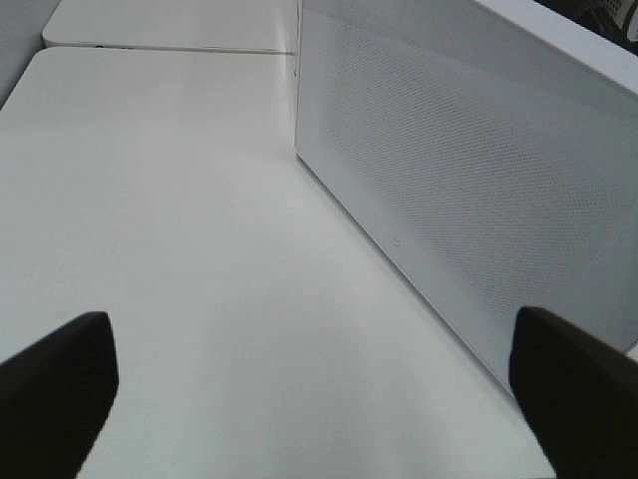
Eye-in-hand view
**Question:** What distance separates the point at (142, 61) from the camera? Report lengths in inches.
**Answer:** Estimated at 25.5 in.

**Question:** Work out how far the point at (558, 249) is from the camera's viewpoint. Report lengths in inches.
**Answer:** Approximately 11.3 in.

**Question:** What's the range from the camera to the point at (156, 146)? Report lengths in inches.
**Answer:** Approximately 21.3 in.

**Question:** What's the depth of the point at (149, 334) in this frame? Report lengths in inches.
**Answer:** About 15.4 in from the camera.

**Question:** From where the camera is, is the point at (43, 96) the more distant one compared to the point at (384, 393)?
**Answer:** yes

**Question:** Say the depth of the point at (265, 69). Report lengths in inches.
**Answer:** The point at (265, 69) sits about 25.7 in away.

